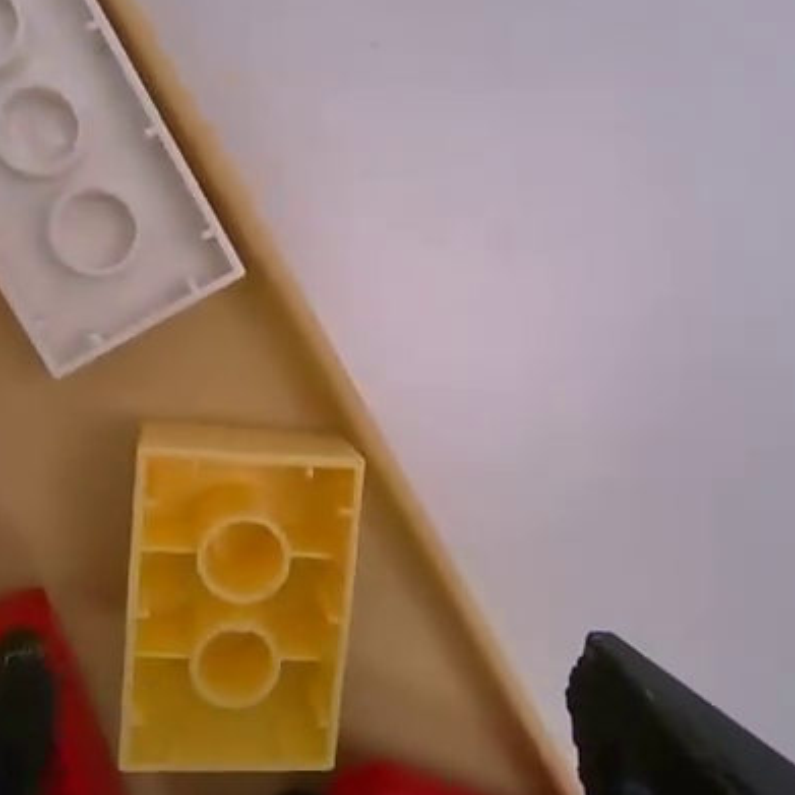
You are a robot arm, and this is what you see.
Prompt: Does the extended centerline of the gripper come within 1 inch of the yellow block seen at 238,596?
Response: Yes.

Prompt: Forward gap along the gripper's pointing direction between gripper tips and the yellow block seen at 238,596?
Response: Approx. 0.6 inches.

